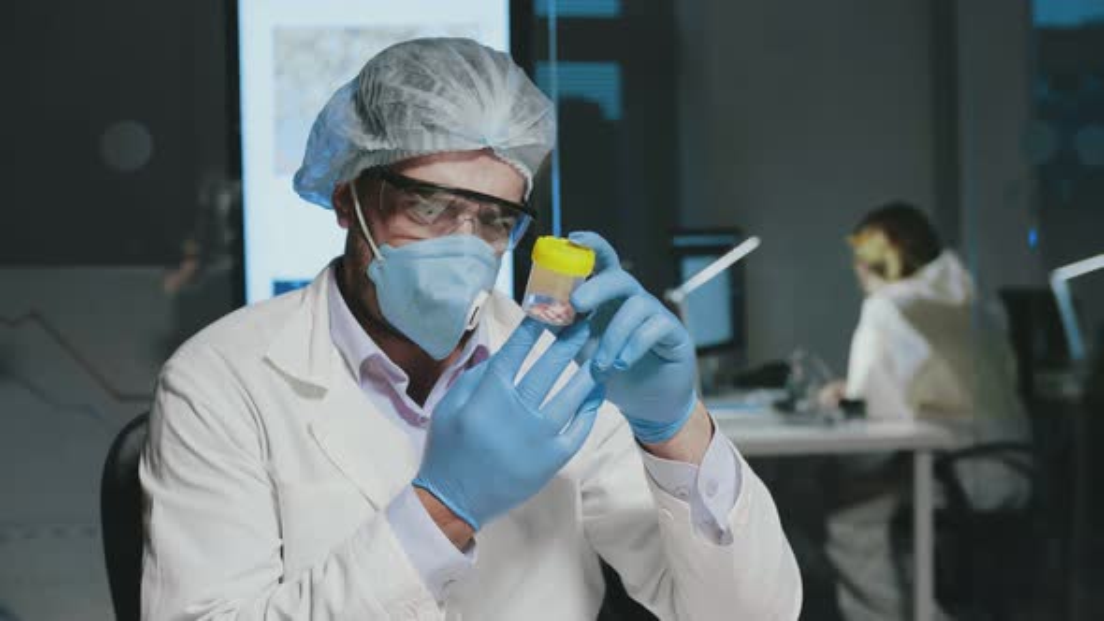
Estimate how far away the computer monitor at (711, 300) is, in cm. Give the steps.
Edges: (709, 228), (709, 352)
Physical size ≈ 34.4 cm
Size in the image = 352 - 228 = 124 px
Focal length ≈ 1220 px
Depth = focal length · physical size / size in the image = 1220 · 34.4 / 124 = 338.5 cm
